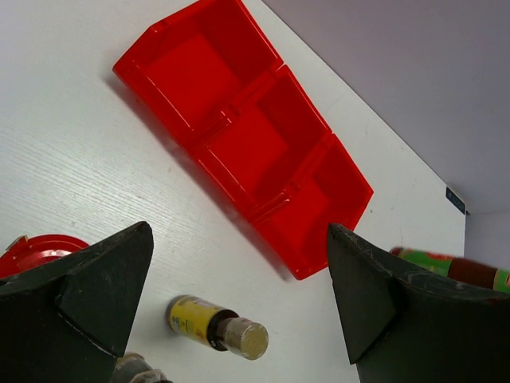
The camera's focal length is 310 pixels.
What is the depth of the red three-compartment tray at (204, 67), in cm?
40.9
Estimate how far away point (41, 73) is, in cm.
32.8
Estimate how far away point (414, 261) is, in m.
0.421
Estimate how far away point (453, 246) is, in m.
0.780
